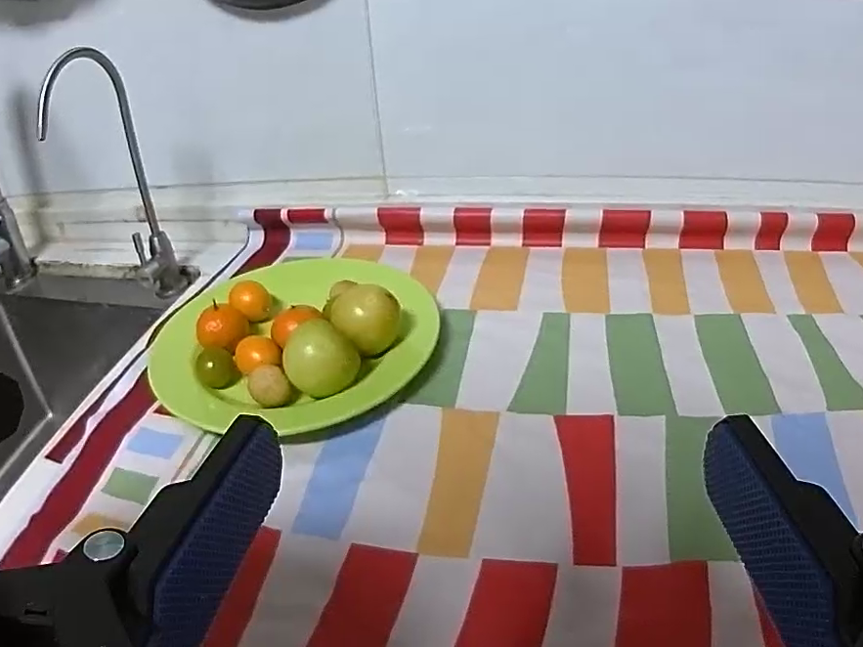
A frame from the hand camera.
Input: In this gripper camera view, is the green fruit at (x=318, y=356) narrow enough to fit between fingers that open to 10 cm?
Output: Yes.
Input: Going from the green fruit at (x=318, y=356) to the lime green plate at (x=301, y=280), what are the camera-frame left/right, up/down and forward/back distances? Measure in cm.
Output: 5.6 cm left, then 3.9 cm up, then 14.1 cm forward.
